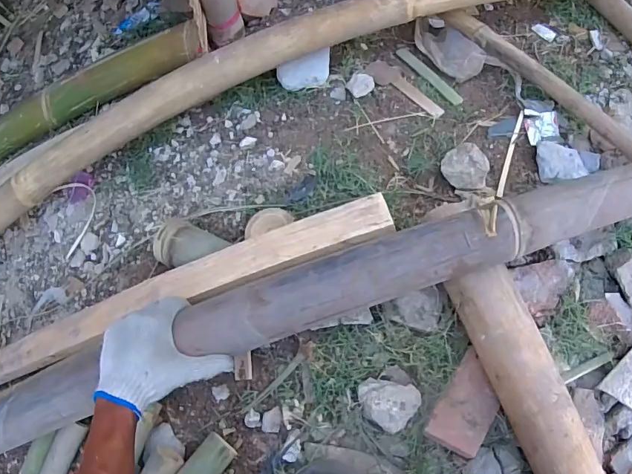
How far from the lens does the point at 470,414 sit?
548 millimetres

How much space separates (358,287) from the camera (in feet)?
1.607

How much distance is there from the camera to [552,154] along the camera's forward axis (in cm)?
65.6

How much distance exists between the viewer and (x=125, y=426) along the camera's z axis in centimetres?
40.4

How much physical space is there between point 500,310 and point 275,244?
0.289m

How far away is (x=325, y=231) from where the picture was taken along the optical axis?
54.9cm

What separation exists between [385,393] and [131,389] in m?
0.323

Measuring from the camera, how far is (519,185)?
2.240 feet

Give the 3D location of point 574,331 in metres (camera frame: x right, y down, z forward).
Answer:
(0.369, 0.131, 0.572)

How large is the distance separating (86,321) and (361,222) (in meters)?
0.397

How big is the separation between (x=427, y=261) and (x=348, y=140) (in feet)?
0.990

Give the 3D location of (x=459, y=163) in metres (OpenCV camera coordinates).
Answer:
(0.207, -0.112, 0.649)

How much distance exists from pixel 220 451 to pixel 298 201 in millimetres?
369

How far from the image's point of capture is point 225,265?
1.871 ft

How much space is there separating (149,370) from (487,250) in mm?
399

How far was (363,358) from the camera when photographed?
0.605 m

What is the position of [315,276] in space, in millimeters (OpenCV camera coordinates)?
(-1, 42, 494)

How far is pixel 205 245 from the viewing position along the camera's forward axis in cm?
63.3
